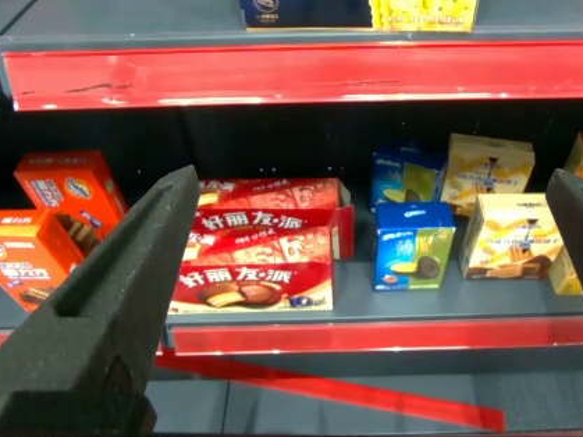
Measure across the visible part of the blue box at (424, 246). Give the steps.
Real span ~ 9.7 cm
Endpoints: (377, 246), (451, 246)
Apparent span = 451 - 377 = 74 px
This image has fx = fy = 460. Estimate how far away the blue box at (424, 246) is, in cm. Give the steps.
Distance = focal length * real span / apparent span = 460 * 9.7 / 74 = 60.3 cm
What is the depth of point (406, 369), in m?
0.942
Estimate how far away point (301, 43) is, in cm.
31.8
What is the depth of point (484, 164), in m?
0.652
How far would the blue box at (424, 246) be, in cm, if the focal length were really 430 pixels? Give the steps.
Distance = focal length * real span / apparent span = 430 * 9.7 / 74 = 56.4 cm
